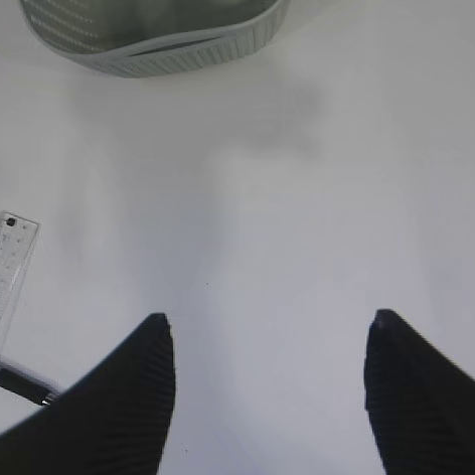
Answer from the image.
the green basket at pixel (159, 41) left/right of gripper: left
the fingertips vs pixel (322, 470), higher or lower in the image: higher
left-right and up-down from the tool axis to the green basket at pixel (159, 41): left: 1.9 inches, then up: 2.1 inches
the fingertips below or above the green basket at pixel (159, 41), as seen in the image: below
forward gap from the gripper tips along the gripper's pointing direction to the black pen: 6.9 inches
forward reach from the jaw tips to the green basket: 6.3 inches
